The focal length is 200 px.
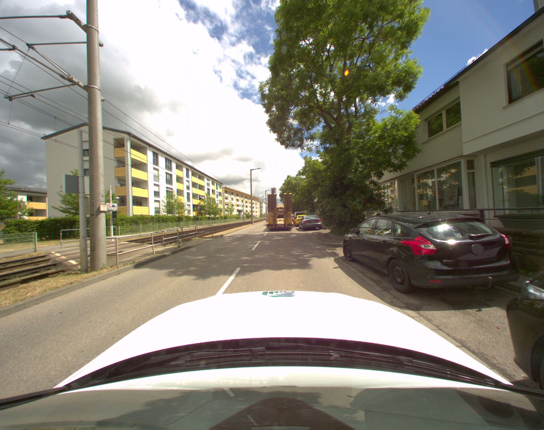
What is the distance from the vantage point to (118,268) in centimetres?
567

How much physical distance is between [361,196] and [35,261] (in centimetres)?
1560

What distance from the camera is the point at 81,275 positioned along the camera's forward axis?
5229 millimetres

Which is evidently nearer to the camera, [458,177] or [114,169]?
[458,177]

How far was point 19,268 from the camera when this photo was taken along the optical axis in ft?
24.3

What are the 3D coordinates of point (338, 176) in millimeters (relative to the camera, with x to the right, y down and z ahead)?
(3571, -2109, 11649)

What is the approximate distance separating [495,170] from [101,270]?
1401 centimetres

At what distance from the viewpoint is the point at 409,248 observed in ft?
11.8

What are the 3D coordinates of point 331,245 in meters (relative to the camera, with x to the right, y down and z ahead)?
(2.59, 1.45, 9.41)

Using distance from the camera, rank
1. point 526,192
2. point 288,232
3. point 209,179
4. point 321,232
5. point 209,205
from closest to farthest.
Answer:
point 526,192, point 321,232, point 288,232, point 209,205, point 209,179

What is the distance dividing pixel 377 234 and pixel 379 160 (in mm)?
7508

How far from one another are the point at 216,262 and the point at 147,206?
31946mm

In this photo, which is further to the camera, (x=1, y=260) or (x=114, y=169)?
(x=114, y=169)

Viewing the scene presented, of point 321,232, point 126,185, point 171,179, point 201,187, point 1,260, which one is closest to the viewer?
point 1,260

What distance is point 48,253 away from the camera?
10.3 meters

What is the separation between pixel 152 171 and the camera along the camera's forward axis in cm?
3440

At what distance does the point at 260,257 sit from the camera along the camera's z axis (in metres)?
7.34

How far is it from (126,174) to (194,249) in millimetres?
26623

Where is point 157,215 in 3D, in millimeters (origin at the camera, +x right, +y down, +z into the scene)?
(-17382, 283, 29882)

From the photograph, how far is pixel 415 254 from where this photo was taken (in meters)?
3.46

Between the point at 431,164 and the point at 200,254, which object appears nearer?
the point at 200,254

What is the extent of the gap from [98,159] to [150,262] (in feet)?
11.1

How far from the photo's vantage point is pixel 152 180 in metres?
33.9
